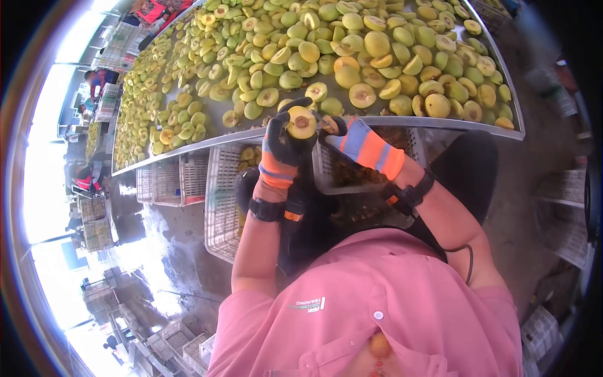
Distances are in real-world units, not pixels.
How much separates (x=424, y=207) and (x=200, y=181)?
105.0 centimetres

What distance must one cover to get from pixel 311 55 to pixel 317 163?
1.084 feet

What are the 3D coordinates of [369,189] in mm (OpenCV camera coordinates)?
(195, -32, 574)

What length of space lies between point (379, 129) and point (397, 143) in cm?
9.1

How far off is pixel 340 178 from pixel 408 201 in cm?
50.5

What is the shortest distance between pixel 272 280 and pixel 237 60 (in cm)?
60.7

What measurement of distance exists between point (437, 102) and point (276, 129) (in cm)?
34.1

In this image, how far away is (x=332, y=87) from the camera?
43.0 cm

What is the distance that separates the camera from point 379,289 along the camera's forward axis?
0.672 ft

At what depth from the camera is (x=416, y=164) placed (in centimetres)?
26.8

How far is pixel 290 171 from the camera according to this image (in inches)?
13.07

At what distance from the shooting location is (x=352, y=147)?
28.0 cm

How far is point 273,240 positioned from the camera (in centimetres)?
35.9

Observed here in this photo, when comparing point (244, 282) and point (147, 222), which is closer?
point (244, 282)

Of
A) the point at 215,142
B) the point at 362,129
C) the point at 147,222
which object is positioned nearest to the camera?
the point at 362,129

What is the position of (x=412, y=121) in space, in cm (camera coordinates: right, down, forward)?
(22.3, -16.3, 33.8)

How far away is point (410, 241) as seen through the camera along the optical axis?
1.142 feet

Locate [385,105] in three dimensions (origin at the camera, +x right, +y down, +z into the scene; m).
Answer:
(0.184, -0.219, 0.385)

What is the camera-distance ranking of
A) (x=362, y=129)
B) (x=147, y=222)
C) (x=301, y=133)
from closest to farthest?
(x=362, y=129)
(x=301, y=133)
(x=147, y=222)

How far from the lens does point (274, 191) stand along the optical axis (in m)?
0.34

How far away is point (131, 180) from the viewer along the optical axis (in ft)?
5.34

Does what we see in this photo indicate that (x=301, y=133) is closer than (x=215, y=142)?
Yes
